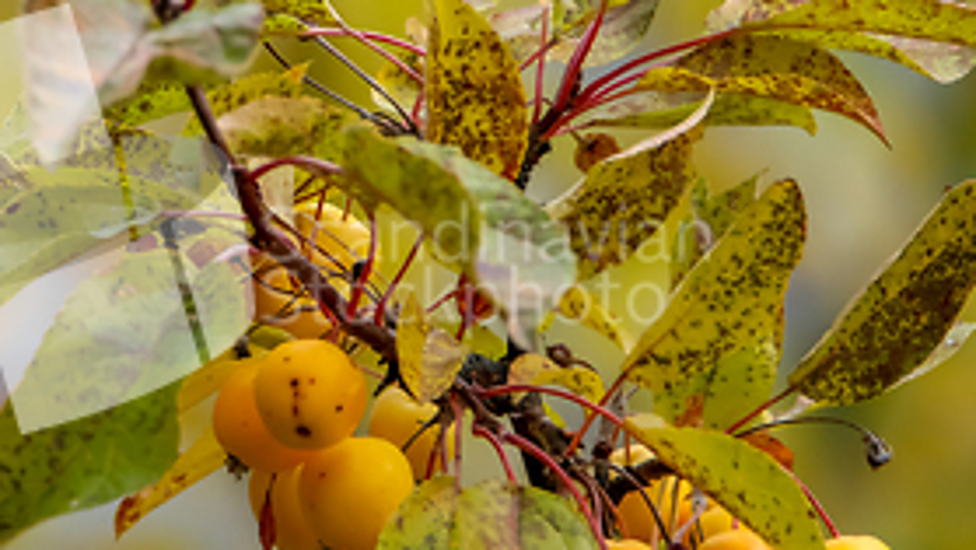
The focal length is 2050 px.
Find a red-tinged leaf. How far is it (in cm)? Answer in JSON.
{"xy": [771, 75], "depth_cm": 40.4}
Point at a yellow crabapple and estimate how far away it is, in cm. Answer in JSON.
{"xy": [309, 394], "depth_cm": 37.5}
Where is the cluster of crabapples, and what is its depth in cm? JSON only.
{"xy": [327, 464], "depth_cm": 39.2}
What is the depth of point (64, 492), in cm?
35.1
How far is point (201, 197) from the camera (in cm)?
39.2
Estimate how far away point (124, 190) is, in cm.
39.3
